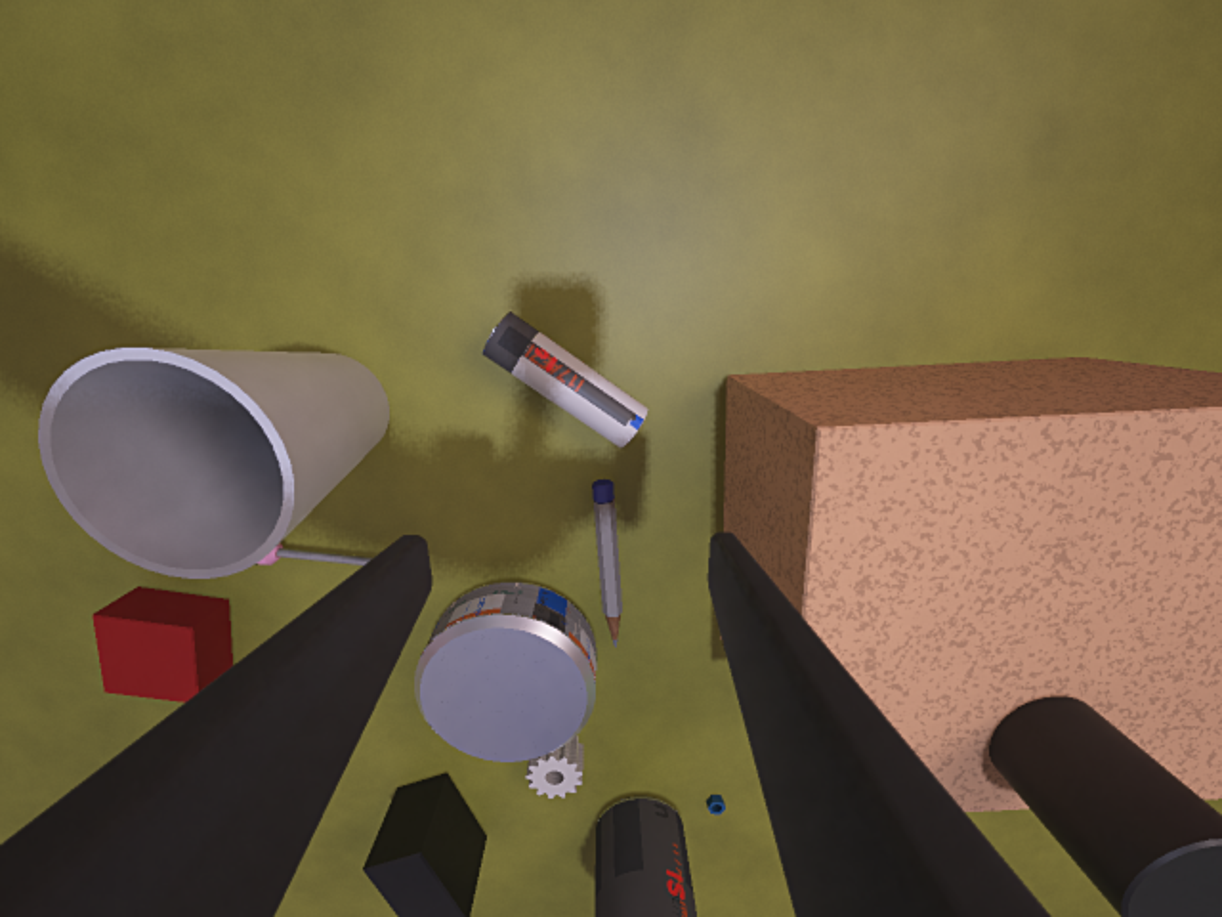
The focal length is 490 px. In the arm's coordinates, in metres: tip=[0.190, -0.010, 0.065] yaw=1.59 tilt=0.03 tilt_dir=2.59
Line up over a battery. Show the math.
Battery: pixel (564, 379)
Going straight down, the gripper lands at: (586, 428)
Gap right in the picture ~ -0.007 m
Gap up in the picture ~ 0.026 m
Picture right, in the arm's axes = (cos(yaw), sin(yaw)) = (cos(1.59), sin(1.59)) = (-0.019, 1.000)
Picture up, in the arm's axes = (-sin(yaw), cos(yaw)) = (-1.000, -0.019)
Move = gap right * picture right + gap up * picture up = -0.007 * (-0.019, 1.000) + 0.026 * (-1.000, -0.019) = (-0.026, -0.007) m
New position = tip + move = (0.190, -0.010) + (-0.026, -0.007) = (0.164, -0.017) m
Distance to move = sqrt((-0.026)**2 + (-0.007)**2) = 0.027 m
Already lined up (within 0.02 m)? 0.027 >= 0.02, so no
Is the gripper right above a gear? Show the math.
Gear: pixel (558, 770)
Going straight down, the gripper lands at: (586, 428)
Gap right in the picture ~ -0.020 m
Gap up in the picture ~ -0.185 m
Picture right, in the arm's axes = (cos(yaw), sin(yaw)) = (cos(1.59), sin(1.59)) = (-0.019, 1.000)
Picture up, in the arm's axes = (-sin(yaw), cos(yaw)) = (-1.000, -0.019)
Move = gap right * picture right + gap up * picture up = -0.020 * (-0.019, 1.000) + (-0.185) * (-1.000, -0.019) = (0.185, -0.016) m
New position = tip + move = (0.190, -0.010) + (0.185, -0.016) = (0.375, -0.026) m
Distance to move = sqrt(0.185**2 + (-0.016)**2) = 0.186 m
Lined up (within 0.02 m)? 0.186 >= 0.02, so no
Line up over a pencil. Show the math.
Pencil: pixel (608, 553)
Going straight down, the gripper lands at: (586, 428)
Gap right in the picture ~ 0.009 m
Gap up in the picture ~ -0.059 m
Picture right, in the arm's axes = (cos(yaw), sin(yaw)) = (cos(1.59), sin(1.59)) = (-0.019, 1.000)
Picture up, in the arm's axes = (-sin(yaw), cos(yaw)) = (-1.000, -0.019)
Move = gap right * picture right + gap up * picture up = 0.009 * (-0.019, 1.000) + (-0.059) * (-1.000, -0.019) = (0.059, 0.010) m
New position = tip + move = (0.190, -0.010) + (0.059, 0.010) = (0.249, 0.000) m
Distance to move = sqrt(0.059**2 + 0.010**2) = 0.060 m
Already lined up (within 0.02 m)? 0.060 >= 0.02, so no
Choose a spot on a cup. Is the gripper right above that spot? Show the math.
Cup: pixel (203, 449)
Going straight down, the gripper lands at: (586, 428)
Gap right in the picture ~ -0.136 m
Gap up in the picture ~ 0.006 m (measured in the arm's xy plane; from this camera angle, the point appears below the landing spot)
Picture right, in the arm's axes = (cos(yaw), sin(yaw)) = (cos(1.59), sin(1.59)) = (-0.019, 1.000)
Picture up, in the arm's axes = (-sin(yaw), cos(yaw)) = (-1.000, -0.019)
Move = gap right * picture right + gap up * picture up = -0.136 * (-0.019, 1.000) + 0.006 * (-1.000, -0.019) = (-0.003, -0.136) m
New position = tip + move = (0.190, -0.010) + (-0.003, -0.136) = (0.187, -0.146) m
Distance to move = sqrt((-0.003)**2 + (-0.136)**2) = 0.136 m
Lined up (within 0.02 m)? 0.136 >= 0.02, so no
